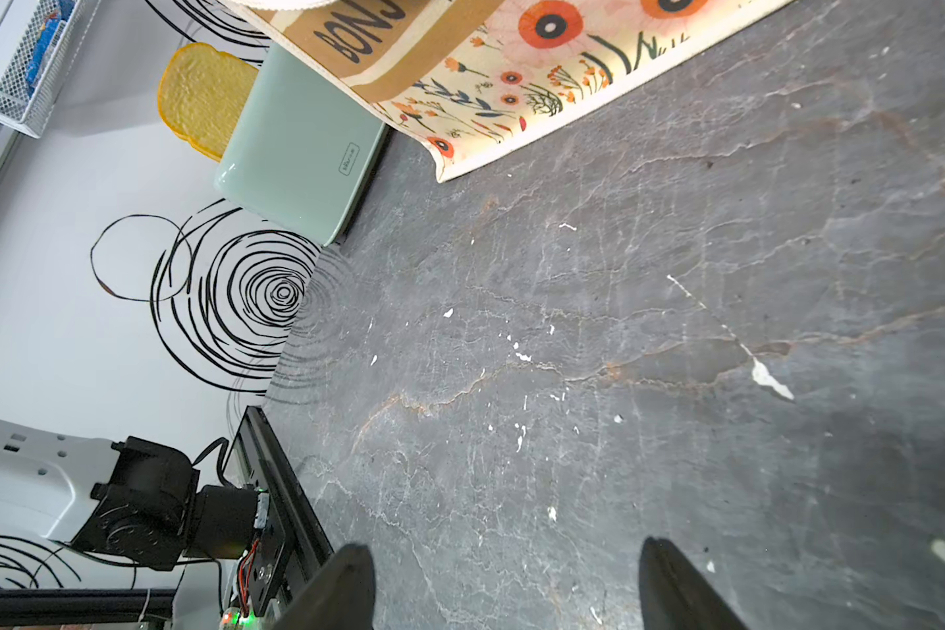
Is the fingertip distance to the canvas bag near column 493, row 24 shorter than 9 cm? Answer yes or no.
=> No
